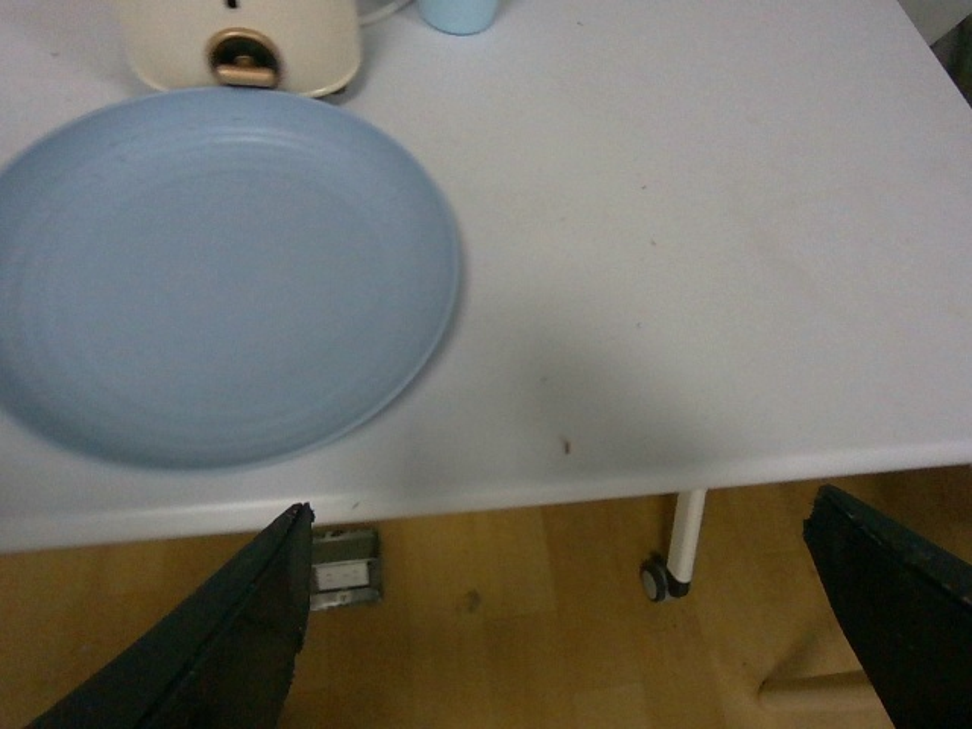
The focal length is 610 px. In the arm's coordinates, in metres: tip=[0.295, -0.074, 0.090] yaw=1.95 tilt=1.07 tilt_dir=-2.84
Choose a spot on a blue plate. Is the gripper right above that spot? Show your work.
Blue plate: at (214, 274)
Where the gripper would land: (391, 704)
Error right in the image ≈ -0.124 m
Error up in the image ≈ 0.164 m
Image right, in the arm's axes = (cos(yaw), sin(yaw)) = (cos(1.95), sin(1.95)) = (-0.370, 0.929)
Image up, in the arm's axes = (-sin(yaw), cos(yaw)) = (-0.929, -0.370)
Move = error right · image right + error up · image up = -0.124 · (-0.370, 0.929) + 0.164 · (-0.929, -0.370) = (-0.106, -0.176) m
New position = tip + move = (0.295, -0.074) + (-0.106, -0.176) = (0.189, -0.250) m
Distance to move = √((-0.106)² + (-0.176)²) = 0.205 m
Lined up (within 0.02 m)? 0.205 ≥ 0.02, so no
